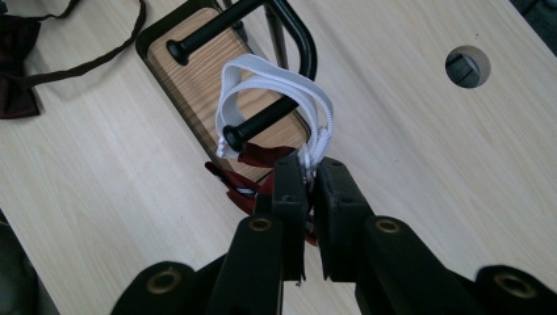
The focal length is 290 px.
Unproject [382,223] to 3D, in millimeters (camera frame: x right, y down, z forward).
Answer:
(26, 17, 71)

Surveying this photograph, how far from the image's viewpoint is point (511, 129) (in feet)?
1.007

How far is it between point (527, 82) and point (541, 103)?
0.027 m

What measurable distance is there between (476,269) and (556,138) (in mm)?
166

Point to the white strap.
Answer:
(276, 85)

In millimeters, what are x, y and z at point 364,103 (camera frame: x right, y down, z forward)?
(95, -60, 313)

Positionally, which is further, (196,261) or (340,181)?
(196,261)

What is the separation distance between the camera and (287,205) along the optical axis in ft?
0.250

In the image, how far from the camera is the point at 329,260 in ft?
0.251

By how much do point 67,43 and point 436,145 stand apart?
43.1cm

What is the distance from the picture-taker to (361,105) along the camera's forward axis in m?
0.313

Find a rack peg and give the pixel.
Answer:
(259,125)

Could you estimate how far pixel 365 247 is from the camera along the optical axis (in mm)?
69

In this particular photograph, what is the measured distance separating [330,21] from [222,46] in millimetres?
125

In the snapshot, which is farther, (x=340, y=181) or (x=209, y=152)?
(x=209, y=152)

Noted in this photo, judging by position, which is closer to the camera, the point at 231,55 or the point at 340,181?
the point at 340,181

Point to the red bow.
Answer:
[266, 156]

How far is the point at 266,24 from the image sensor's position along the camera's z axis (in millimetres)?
324

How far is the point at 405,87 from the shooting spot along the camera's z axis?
313mm

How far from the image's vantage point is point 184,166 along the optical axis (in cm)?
31.2
